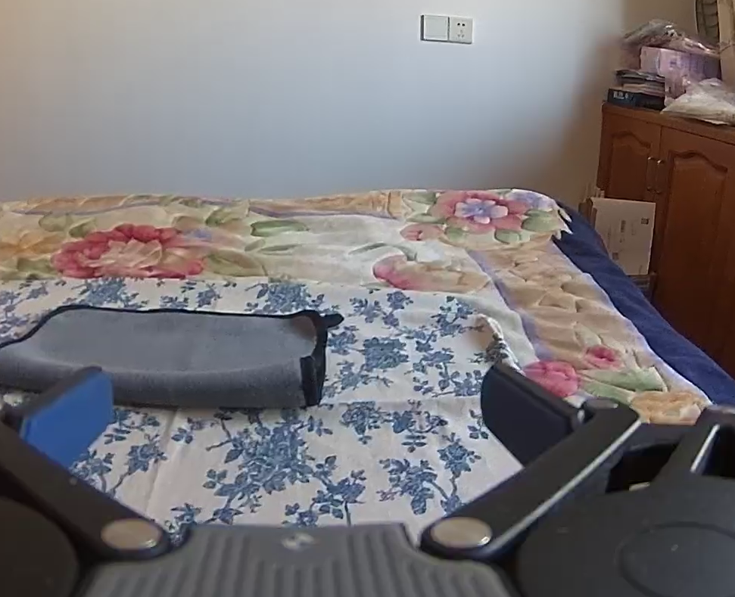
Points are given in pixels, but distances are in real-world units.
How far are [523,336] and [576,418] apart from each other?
0.55 m

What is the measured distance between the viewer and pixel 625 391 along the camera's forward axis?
52.7 cm

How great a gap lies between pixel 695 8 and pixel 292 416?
6.835ft

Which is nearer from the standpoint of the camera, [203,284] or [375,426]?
[375,426]

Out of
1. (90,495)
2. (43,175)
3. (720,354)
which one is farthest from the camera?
(43,175)

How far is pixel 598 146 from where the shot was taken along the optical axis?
180.3 cm

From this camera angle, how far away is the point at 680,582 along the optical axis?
48 mm

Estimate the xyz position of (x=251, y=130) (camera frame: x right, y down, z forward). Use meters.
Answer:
(-0.367, -0.538, 1.715)

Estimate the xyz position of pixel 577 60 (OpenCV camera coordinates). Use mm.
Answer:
(732, -777, 1684)

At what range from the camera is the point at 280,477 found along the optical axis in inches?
14.24

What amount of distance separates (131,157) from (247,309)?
135.6 cm

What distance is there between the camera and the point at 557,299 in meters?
0.72

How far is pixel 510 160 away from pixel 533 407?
1.82 metres

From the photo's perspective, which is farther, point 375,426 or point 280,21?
point 280,21

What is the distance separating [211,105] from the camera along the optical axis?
1670mm

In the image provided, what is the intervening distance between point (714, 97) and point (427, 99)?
2.974 ft

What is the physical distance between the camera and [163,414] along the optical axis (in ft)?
1.36

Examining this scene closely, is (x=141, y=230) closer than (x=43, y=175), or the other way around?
(x=141, y=230)

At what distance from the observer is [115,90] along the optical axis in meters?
1.62

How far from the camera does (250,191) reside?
5.879ft

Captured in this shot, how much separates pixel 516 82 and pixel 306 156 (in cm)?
73.9

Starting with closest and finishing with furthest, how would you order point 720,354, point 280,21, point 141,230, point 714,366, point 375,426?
point 375,426 → point 714,366 → point 141,230 → point 720,354 → point 280,21

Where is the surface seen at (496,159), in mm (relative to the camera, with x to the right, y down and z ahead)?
(438, -455, 1805)
